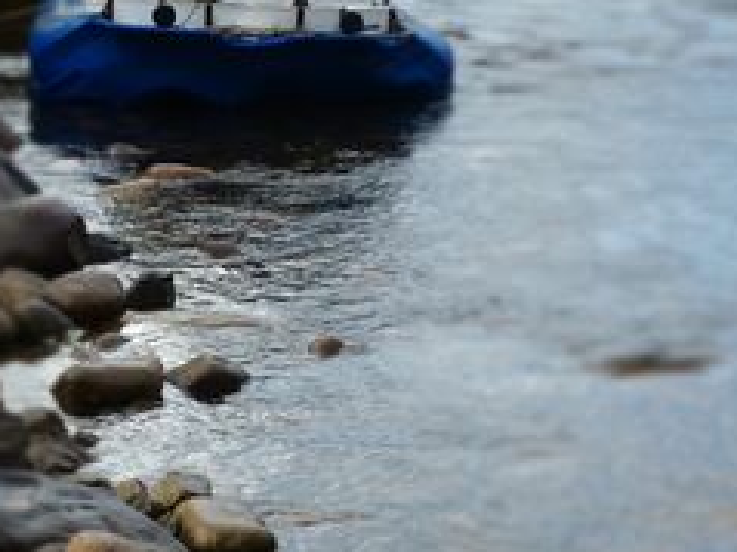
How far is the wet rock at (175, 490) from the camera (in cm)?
530.9
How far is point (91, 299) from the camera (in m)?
7.023
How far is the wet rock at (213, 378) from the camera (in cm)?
647.7
